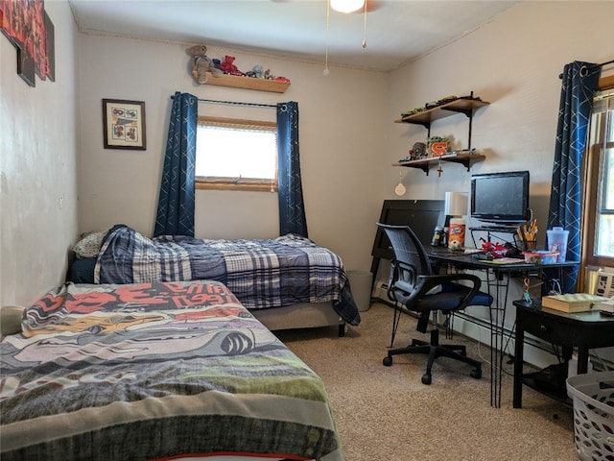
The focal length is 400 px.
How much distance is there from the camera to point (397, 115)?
4.47 meters

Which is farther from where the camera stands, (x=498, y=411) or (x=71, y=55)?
(x=71, y=55)

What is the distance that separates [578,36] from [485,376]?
2231 millimetres

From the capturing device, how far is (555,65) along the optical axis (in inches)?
106

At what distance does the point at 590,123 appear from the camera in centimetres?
243

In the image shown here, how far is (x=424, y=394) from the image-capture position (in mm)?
2338

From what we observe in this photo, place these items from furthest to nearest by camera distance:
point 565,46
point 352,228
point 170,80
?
point 352,228 → point 170,80 → point 565,46

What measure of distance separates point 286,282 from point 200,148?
1.80 metres

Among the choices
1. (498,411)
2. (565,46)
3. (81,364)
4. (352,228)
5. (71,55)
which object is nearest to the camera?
(81,364)

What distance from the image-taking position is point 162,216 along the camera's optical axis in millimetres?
3824

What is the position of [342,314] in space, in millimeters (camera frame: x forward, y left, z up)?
(3219, -286, -668)

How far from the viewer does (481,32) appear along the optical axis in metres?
3.31

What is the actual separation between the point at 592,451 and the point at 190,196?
11.3ft

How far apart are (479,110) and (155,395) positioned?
3246mm

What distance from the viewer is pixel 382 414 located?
6.89ft

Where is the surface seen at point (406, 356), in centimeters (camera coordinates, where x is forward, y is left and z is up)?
(292, -72, -91)

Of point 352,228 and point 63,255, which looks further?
point 352,228

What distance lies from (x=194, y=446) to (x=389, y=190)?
392cm

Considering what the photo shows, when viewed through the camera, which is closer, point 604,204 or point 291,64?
point 604,204

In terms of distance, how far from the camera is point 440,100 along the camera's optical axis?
3514 millimetres

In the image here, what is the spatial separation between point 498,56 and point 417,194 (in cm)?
145

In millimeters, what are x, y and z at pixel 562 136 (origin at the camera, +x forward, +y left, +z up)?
(2469, -1560, 571)

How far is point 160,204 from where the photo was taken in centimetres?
384
